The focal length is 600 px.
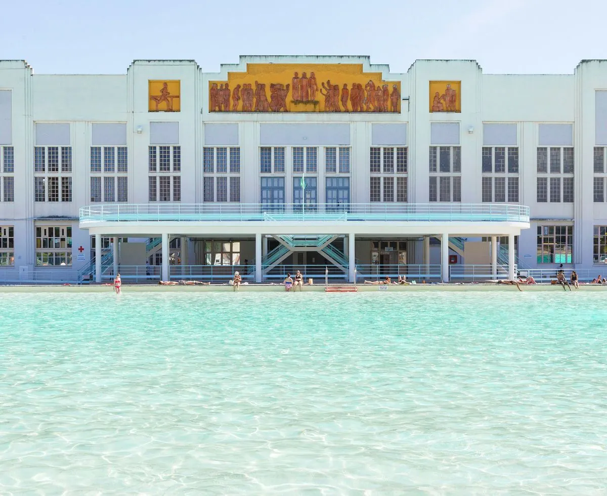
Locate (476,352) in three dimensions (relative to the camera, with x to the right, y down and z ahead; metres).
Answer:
(4.15, 2.50, 14.39)

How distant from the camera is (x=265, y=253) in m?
43.7

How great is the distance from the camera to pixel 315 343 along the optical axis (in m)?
15.7

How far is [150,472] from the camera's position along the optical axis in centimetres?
725

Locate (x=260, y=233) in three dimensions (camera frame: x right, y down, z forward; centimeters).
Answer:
(-273, -94, 3784)

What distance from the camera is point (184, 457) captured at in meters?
7.70

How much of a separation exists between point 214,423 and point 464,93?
137 ft

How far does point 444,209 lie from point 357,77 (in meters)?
12.1

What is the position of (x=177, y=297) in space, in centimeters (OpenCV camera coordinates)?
(-649, 253, 3077)

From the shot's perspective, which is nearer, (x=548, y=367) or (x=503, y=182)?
(x=548, y=367)

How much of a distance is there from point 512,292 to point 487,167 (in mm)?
15872

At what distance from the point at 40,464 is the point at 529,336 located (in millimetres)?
13418

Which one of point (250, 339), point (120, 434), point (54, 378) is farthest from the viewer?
point (250, 339)

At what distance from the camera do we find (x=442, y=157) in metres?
45.9

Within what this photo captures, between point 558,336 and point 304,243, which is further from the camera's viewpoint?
point 304,243

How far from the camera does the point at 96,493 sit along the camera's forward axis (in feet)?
21.9

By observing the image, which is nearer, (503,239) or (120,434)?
(120,434)

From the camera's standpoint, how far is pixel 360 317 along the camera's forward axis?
21688mm

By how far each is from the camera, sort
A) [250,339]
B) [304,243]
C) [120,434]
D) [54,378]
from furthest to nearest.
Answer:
[304,243] > [250,339] > [54,378] > [120,434]

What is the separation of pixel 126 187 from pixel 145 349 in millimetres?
32962

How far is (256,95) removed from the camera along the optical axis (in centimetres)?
4553

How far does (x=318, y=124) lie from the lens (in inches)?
1797

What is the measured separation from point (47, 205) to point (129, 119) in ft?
29.6
